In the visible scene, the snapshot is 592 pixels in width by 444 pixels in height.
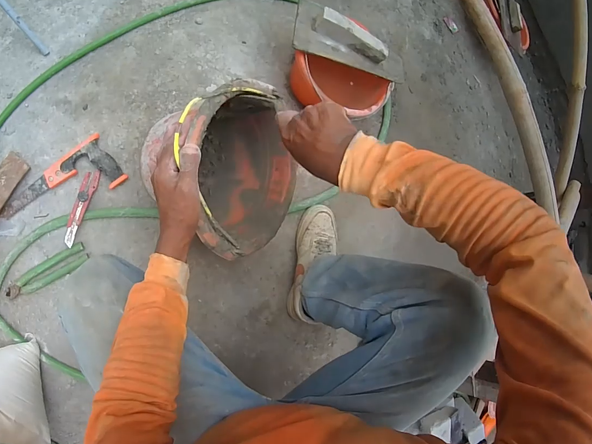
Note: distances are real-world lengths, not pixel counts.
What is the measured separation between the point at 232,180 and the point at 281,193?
11.1 centimetres

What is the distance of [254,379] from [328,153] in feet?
2.078

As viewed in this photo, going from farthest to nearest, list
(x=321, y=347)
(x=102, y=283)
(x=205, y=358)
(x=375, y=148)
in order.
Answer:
(x=321, y=347)
(x=205, y=358)
(x=102, y=283)
(x=375, y=148)

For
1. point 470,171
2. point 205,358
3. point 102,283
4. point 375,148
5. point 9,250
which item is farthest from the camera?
point 9,250

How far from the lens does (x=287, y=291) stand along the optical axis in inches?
31.18

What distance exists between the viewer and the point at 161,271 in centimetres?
37.8

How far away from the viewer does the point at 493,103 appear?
1184mm

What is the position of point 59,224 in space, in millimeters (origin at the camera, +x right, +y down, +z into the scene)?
(-473, 3, 551)

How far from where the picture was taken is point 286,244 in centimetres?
78.5

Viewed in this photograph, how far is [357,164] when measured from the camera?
1.163ft

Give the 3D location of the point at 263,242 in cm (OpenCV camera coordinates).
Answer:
(-5.9, 3.7, 59.7)

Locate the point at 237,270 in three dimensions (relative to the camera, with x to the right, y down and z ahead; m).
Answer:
(-0.130, 0.109, 0.738)

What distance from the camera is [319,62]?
647 mm

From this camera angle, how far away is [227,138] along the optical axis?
0.678 metres

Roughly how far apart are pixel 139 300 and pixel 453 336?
1.243 feet

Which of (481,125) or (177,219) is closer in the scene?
(177,219)

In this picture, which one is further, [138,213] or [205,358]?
[138,213]

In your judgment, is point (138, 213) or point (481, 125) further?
point (481, 125)

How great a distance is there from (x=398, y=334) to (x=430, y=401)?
112 mm

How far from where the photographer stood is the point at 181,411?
39.0 centimetres

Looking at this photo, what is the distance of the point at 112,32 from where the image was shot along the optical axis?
22.54 inches

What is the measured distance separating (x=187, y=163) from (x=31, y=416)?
0.586 metres

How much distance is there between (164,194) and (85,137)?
36.2 centimetres
